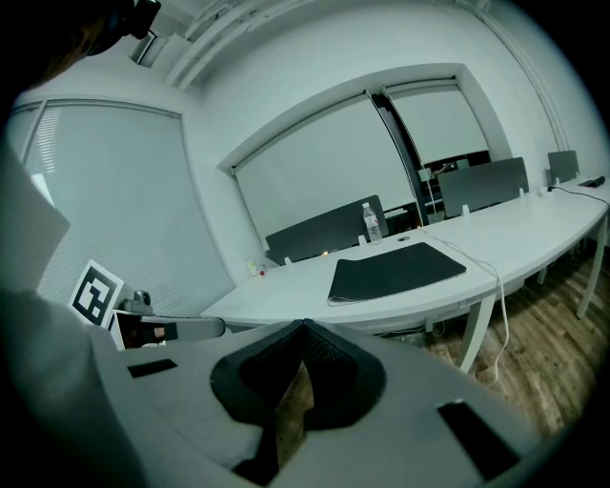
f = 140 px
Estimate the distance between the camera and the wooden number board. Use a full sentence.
I can't find the wooden number board in this picture.
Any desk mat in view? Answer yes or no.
yes
